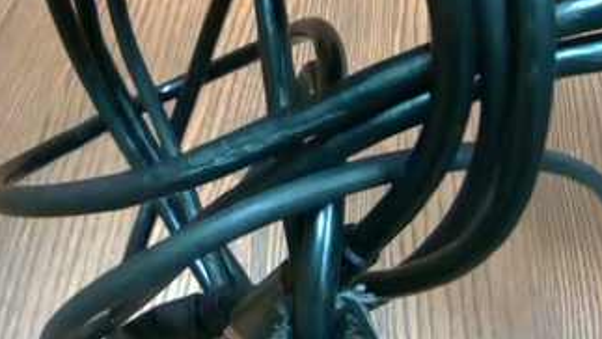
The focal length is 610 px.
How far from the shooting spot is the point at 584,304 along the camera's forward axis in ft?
1.293

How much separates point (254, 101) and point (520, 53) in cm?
43.5

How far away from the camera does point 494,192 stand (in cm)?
8.1

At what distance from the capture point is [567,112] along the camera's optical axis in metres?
0.465

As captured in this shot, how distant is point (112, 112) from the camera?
0.133 meters

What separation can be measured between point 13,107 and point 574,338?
463mm

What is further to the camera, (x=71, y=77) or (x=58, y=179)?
(x=71, y=77)

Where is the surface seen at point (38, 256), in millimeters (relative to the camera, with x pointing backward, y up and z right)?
(-448, -61, -188)

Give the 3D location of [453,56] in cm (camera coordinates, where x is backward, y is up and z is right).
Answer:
(-7.1, 1.3, 1.8)

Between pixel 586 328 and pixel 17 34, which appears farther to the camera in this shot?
pixel 17 34

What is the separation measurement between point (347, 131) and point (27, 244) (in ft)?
1.392

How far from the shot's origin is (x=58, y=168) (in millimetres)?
483

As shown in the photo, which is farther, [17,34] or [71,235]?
[17,34]

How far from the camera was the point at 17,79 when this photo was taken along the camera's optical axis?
1.742 feet

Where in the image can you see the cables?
(472, 54)

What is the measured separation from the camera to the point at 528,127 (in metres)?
0.073

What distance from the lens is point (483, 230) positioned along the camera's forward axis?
0.086 metres

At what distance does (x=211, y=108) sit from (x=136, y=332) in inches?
14.82
